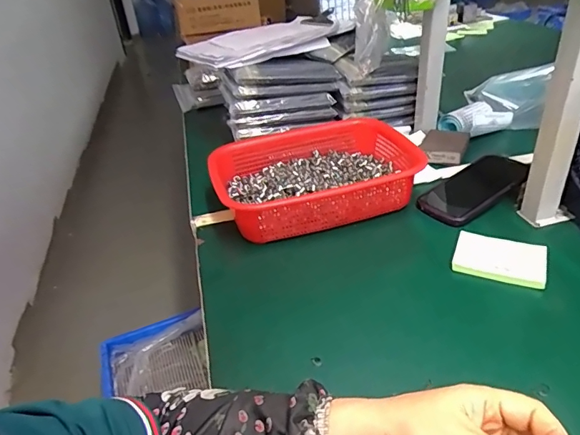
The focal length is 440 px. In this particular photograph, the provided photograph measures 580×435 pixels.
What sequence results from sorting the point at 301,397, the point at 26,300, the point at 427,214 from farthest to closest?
the point at 26,300 > the point at 427,214 > the point at 301,397

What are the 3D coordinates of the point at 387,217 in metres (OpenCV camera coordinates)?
(0.138, -0.001, 0.616)

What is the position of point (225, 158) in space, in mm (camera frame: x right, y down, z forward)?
(-102, -93, 689)

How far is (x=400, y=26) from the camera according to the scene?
182.2 centimetres

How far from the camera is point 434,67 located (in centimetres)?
76.1

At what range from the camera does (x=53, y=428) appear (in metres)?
0.264

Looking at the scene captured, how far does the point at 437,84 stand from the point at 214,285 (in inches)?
21.41

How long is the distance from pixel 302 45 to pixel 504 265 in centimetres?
53.6

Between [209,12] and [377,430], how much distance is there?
4.856 feet

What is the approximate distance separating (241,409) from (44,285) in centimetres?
181.2

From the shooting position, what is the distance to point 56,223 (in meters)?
2.189

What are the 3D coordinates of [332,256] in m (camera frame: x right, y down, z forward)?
(0.053, 0.049, 0.552)

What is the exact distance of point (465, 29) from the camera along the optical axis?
5.457 feet

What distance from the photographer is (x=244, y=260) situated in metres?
0.558

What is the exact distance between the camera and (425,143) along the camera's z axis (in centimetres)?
76.2

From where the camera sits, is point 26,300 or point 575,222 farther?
point 26,300

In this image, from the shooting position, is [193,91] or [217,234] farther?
[193,91]

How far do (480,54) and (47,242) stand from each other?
2.011m

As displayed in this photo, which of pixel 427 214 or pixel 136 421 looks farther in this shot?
pixel 427 214

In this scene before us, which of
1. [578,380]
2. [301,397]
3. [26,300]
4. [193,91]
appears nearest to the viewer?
[301,397]

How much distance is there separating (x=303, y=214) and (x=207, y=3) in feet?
3.829

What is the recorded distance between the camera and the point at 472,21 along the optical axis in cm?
175.2

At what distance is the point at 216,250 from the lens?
1.902 ft
